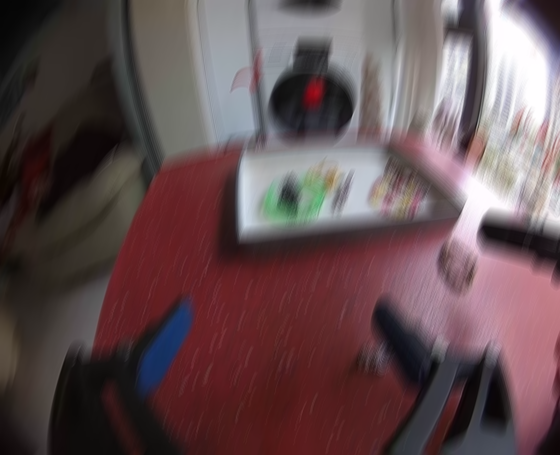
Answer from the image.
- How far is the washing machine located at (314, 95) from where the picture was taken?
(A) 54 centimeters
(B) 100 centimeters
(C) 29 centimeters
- B
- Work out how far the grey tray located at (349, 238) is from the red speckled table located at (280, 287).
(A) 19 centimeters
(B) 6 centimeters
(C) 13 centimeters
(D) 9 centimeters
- D
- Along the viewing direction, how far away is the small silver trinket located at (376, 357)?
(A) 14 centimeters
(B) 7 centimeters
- A
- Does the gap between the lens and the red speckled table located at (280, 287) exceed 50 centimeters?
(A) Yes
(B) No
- B
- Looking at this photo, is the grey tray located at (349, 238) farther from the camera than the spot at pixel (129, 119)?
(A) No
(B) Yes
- A
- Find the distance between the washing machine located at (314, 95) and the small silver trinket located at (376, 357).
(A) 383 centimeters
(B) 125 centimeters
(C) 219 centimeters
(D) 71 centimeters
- B
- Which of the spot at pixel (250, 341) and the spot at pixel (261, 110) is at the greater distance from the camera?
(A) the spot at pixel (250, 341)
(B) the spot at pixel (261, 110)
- B
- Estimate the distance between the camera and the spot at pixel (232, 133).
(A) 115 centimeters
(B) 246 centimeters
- A
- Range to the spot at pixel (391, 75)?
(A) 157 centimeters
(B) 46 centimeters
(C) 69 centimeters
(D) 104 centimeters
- D
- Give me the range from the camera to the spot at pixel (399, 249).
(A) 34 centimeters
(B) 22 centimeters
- B
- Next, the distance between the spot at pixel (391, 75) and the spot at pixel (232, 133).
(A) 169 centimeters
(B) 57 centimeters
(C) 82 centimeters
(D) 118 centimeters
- D
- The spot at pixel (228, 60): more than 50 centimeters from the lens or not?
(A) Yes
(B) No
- A
